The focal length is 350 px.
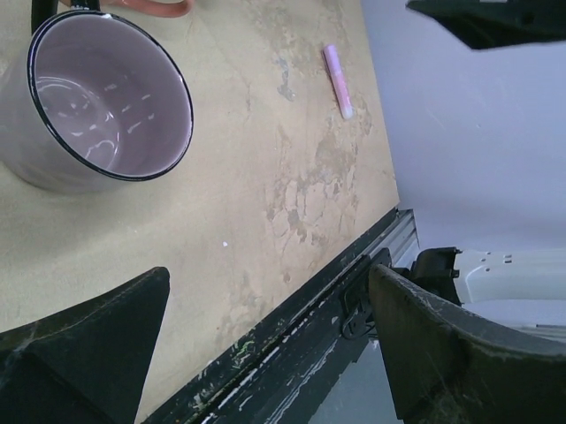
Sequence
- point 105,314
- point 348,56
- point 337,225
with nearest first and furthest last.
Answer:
point 105,314
point 337,225
point 348,56

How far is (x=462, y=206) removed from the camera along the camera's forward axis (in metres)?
0.747

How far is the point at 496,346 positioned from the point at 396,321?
5.1 centimetres

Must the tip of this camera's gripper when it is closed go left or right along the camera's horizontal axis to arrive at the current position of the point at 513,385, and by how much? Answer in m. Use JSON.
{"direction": "right", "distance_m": 0.045}

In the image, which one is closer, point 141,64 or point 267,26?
point 141,64

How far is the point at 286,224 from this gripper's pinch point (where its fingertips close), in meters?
0.284

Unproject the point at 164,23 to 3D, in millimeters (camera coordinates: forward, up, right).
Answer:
(310, 175, -112)

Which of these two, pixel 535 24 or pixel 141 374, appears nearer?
pixel 141 374

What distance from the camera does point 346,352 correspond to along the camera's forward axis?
1.654 ft

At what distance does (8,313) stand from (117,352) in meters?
0.155

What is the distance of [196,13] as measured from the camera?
1.120 ft

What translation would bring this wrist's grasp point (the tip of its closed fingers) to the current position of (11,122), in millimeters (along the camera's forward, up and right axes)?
(26, 72, -133)

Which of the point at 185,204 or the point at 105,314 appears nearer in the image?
the point at 105,314

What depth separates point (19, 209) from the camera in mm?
212

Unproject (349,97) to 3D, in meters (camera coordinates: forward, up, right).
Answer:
(0.614, 0.210, 0.111)

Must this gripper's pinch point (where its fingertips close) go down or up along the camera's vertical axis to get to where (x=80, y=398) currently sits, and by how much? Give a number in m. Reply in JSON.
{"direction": "down", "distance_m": 0.020}

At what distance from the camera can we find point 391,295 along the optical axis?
0.386 ft

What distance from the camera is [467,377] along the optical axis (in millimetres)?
70

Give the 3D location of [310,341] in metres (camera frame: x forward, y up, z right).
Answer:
(0.444, -0.164, 0.030)

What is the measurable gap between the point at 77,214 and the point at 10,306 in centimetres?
6.8

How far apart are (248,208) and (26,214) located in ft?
0.670

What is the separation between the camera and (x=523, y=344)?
0.065 meters

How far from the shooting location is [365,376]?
551 millimetres

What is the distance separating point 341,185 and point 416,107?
0.316 m

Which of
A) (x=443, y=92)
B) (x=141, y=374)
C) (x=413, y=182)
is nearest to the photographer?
(x=141, y=374)

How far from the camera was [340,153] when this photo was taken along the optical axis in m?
0.563

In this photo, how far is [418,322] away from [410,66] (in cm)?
74.3
